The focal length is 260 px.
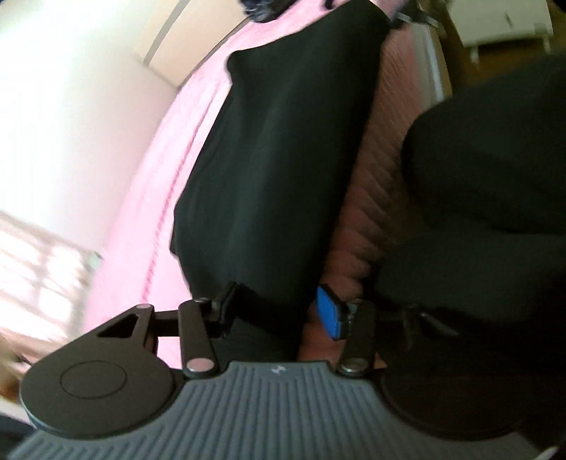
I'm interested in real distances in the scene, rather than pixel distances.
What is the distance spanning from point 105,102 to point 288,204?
5.610ft

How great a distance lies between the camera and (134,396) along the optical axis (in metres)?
0.048

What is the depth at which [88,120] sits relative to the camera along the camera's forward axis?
44.72 inches

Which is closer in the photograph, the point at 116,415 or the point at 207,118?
the point at 116,415

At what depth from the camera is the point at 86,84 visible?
105.9 centimetres

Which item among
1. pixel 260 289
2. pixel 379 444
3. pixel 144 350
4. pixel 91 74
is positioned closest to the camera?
pixel 379 444

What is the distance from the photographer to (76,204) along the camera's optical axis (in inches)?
44.97

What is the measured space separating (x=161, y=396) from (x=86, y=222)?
1571mm

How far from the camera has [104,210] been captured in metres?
1.264

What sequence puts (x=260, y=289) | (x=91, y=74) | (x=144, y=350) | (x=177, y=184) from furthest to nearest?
(x=91, y=74)
(x=177, y=184)
(x=260, y=289)
(x=144, y=350)

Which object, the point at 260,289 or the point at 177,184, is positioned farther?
the point at 177,184

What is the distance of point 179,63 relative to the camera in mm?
1296

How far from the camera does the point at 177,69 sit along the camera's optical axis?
53.21 inches

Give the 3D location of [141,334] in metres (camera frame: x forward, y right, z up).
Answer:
(0.074, -0.047, -0.033)

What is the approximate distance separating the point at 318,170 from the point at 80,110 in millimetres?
1694

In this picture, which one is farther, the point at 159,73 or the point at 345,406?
the point at 159,73

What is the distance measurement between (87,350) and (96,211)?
154.7cm

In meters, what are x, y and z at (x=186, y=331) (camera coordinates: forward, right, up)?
(0.079, -0.032, -0.031)

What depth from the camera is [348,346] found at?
7.3 cm

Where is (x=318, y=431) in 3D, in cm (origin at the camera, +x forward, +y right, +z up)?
(4.3, 0.7, -4.0)

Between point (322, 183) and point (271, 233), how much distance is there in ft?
0.127

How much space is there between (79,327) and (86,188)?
111.9cm

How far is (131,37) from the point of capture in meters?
1.057
